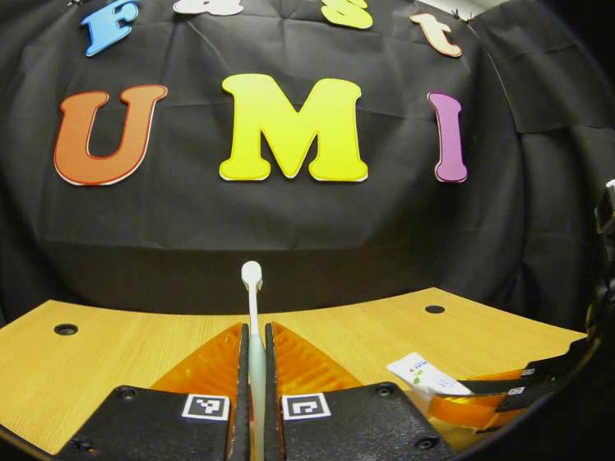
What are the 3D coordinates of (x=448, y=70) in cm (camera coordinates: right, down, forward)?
(50.3, -57.2, 61.8)

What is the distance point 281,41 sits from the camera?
513 mm

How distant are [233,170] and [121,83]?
1.314 feet

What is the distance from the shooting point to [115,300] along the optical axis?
45.1 cm

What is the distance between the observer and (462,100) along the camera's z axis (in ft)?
2.033

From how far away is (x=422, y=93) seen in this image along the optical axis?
1.975ft

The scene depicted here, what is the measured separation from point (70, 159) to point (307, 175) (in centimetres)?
55.4

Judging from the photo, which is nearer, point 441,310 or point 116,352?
point 116,352

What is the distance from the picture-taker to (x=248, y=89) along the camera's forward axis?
50.0 centimetres

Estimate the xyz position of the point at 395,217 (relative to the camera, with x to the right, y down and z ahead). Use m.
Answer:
(0.208, -0.032, 0.591)

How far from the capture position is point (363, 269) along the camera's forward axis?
0.586 meters

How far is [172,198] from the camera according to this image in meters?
0.472

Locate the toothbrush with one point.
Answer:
[252,299]

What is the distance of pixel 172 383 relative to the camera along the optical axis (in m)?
0.071

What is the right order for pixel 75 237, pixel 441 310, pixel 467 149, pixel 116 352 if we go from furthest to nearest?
pixel 467 149 > pixel 441 310 > pixel 75 237 > pixel 116 352

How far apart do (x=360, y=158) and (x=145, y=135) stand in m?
0.482

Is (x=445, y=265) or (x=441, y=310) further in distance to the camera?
(x=445, y=265)

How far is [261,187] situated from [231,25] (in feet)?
1.753
